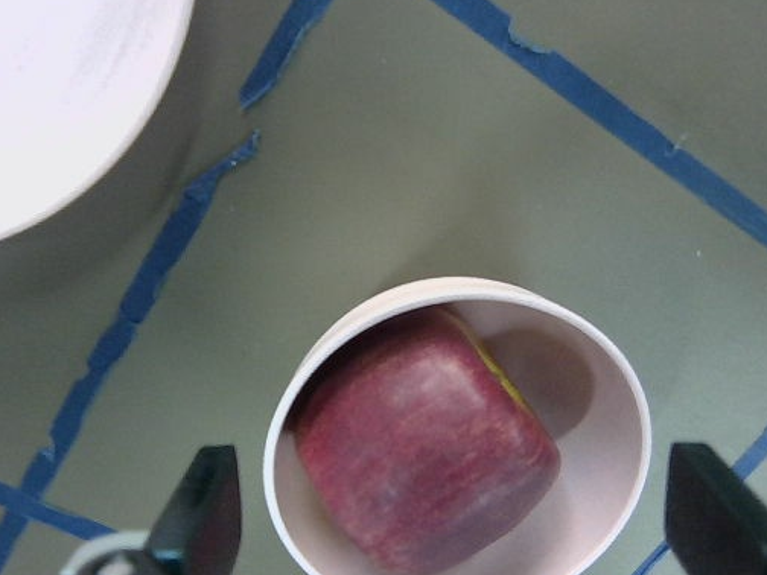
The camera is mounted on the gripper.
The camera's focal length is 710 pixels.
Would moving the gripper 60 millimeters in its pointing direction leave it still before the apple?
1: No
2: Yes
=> 1: No
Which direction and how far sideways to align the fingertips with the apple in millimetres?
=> Left: 5 millimeters
